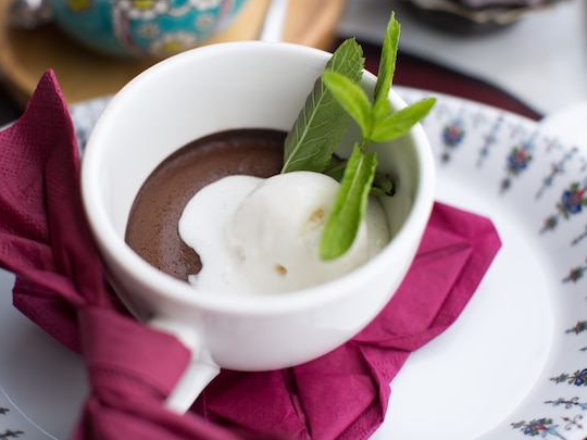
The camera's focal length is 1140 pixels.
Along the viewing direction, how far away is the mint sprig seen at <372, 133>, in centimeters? The z-distance from the camera to the mint sprig seen at <372, 133> is 30.9 centimeters.
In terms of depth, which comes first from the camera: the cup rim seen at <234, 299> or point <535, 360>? Checking the cup rim seen at <234, 299> against point <535, 360>, the one with less depth is the cup rim seen at <234, 299>.
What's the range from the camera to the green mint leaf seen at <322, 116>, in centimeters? The depth of the green mint leaf seen at <322, 116> is 32.8 centimeters.
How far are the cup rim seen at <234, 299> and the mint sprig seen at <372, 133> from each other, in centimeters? A string stretched from the cup rim seen at <234, 299> to the mint sprig seen at <372, 133> would measure 6.4 centimeters.
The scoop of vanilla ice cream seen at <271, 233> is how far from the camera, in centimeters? The scoop of vanilla ice cream seen at <271, 233> has a depth from the camera of 30.8 centimeters.
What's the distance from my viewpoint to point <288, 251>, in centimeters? The camera's distance to point <288, 251> comes out to 30.6 centimeters.
